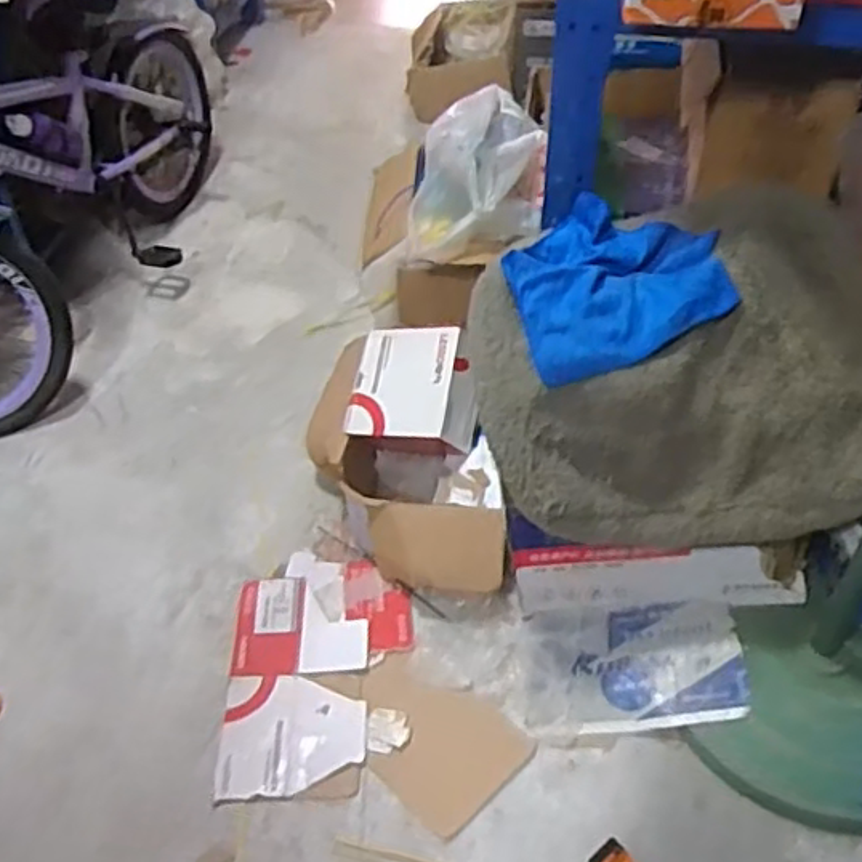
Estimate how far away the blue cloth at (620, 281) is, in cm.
124.2
